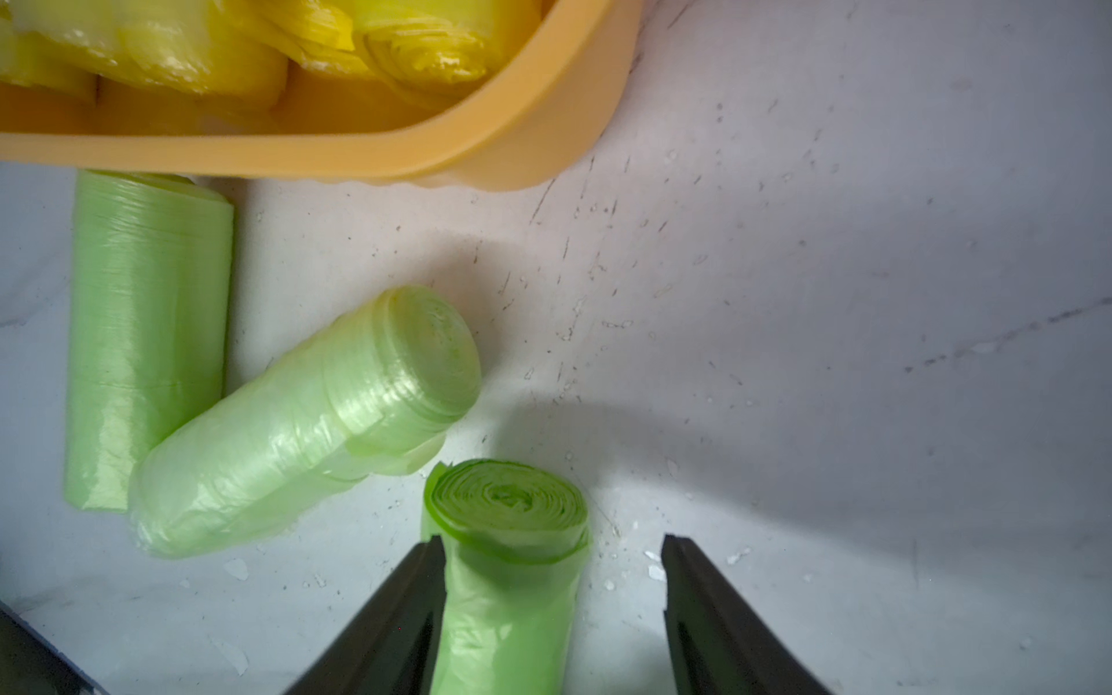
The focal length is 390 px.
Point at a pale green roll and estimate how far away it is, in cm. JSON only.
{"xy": [349, 411], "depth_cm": 11.5}
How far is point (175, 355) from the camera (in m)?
0.167
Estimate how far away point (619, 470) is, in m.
0.139
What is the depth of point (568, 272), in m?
0.140
